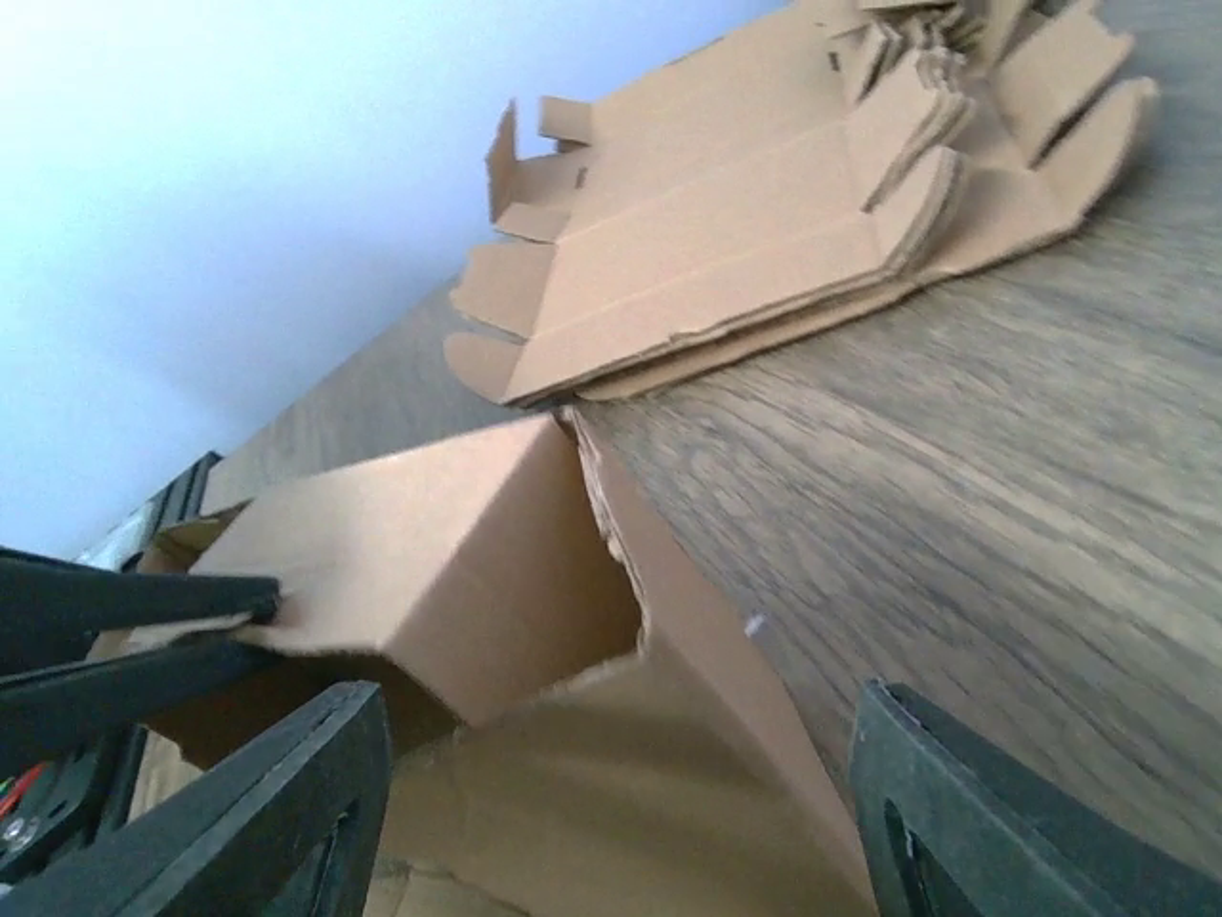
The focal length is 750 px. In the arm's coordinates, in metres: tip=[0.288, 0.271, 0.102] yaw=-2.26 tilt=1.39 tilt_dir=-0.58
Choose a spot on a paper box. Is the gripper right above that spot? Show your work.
Paper box: pixel (631, 768)
Where the gripper would land: (619, 727)
Gap right in the picture ≈ -0.009 m
Gap up in the picture ≈ 0.006 m (as if seen from straight overhead; perspective puts the point's pixel below the landing spot)
Picture right, in the arm's axes = (cos(yaw), sin(yaw)) = (cos(-2.26), sin(-2.26)) = (-0.636, -0.772)
Picture up, in the arm's axes = (-sin(yaw), cos(yaw)) = (0.772, -0.636)
Move = gap right × picture right + gap up × picture up = -0.009 × (-0.636, -0.772) + 0.006 × (0.772, -0.636) = (0.010, 0.003) m
New position = tip + move = (0.288, 0.271) + (0.010, 0.003) = (0.298, 0.274) m
Distance to move = √(0.010² + 0.003²) = 0.010 m
Lined up (within 0.02 m)? 0.010 < 0.02, so yes
